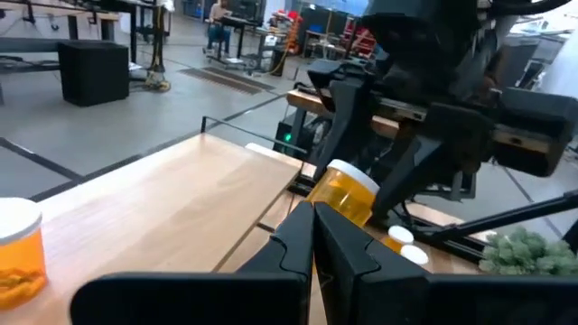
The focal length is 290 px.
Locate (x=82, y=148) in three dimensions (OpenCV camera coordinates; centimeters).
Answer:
(-159.9, -12.5, 222.4)

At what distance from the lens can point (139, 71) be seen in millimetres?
3860

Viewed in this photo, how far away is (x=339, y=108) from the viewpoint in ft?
0.74

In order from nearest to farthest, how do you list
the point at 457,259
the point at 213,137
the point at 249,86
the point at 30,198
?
the point at 213,137, the point at 457,259, the point at 30,198, the point at 249,86

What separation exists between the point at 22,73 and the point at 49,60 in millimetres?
369

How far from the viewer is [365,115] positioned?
233 mm

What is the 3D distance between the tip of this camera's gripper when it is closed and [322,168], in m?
0.10

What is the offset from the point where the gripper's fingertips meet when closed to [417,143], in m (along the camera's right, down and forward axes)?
(0.073, -0.033, 0.082)

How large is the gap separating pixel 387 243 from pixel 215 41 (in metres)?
5.78

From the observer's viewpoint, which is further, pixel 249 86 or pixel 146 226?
pixel 249 86

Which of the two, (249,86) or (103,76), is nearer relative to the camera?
(103,76)

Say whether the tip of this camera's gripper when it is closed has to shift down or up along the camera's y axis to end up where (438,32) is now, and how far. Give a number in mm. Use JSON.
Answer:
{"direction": "up", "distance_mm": 94}

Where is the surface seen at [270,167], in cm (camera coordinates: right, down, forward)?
(-3.4, 0.4, 48.8)

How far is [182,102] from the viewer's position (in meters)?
3.64

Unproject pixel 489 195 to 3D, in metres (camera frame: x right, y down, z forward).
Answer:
(2.070, 0.320, 3.027)

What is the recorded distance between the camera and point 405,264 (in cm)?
6.1

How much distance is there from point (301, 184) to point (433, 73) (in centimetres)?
54.9

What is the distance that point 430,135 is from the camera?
0.19 m

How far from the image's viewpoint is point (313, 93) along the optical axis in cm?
180.9

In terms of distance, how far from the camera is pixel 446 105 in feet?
0.62

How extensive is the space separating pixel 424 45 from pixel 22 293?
12.72 inches

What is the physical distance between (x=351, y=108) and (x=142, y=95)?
3.88 m

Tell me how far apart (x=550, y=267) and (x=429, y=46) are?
47.8 centimetres

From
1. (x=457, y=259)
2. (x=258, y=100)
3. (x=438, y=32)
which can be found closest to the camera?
(x=438, y=32)

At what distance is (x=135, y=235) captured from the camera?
29.0 cm

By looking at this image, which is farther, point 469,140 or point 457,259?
point 457,259

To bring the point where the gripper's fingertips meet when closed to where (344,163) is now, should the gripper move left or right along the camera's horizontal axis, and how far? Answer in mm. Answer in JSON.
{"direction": "right", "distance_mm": 25}
